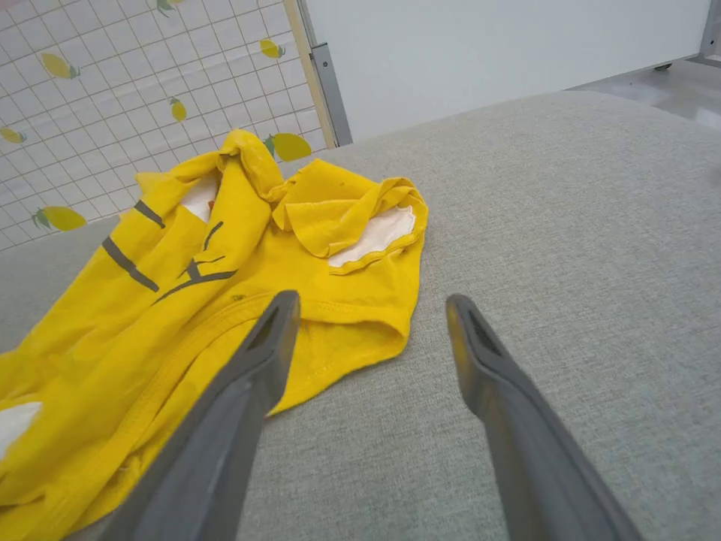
Query: Out of the spot at pixel column 120, row 235 and the spot at pixel column 31, row 457, which is closer in?
a: the spot at pixel column 120, row 235
b: the spot at pixel column 31, row 457
Result: b
Query: The spot at pixel column 617, row 380 is how far from the camera?
a: 26.8 centimeters
b: 14.6 centimeters
Result: b
Query: distance camera the spot at pixel column 51, row 388
a: 4.6 centimeters
b: 18.9 centimeters
c: 9.3 centimeters
d: 2.2 centimeters
Result: b
Query: How far is the spot at pixel column 239, row 451 located from the spot at pixel column 568, row 153?
a: 51.9 centimeters
b: 31.2 centimeters
Result: b
Query: In this picture, how far from the camera is the spot at pixel column 239, row 451?
a: 2.4 centimeters
b: 4.0 centimeters
c: 6.7 centimeters
d: 1.4 centimeters
Result: c
Query: Which would the camera see as farther away: the spot at pixel column 635, row 202 or the spot at pixel column 568, row 153?
a: the spot at pixel column 635, row 202
b: the spot at pixel column 568, row 153
Result: b
Query: how far apart the spot at pixel column 617, row 380 and the spot at pixel column 120, row 235
a: 28.0 centimeters
b: 45.0 centimeters
Result: a
